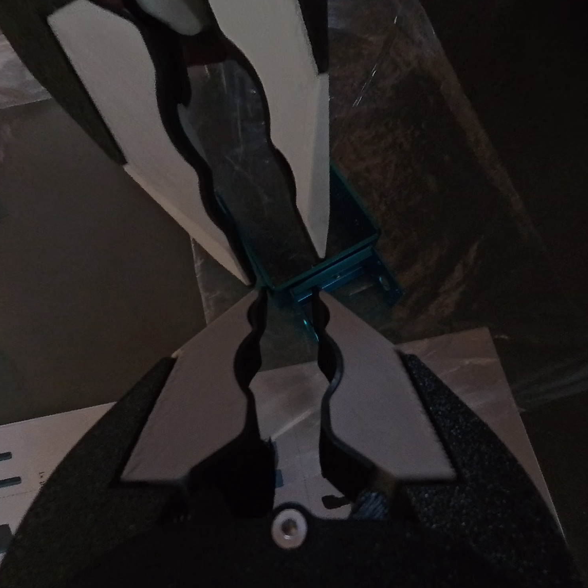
d(the spot at pixel (187, 263), the spot at pixel (36, 470)) (inches) ... 5
estimated 3D distance, the spot at pixel (368, 81) to the spot at pixel (130, 357) (inches) ... 8
the spot at pixel (368, 81) compared to the spot at pixel (187, 263), nearer ... spot at pixel (187, 263)
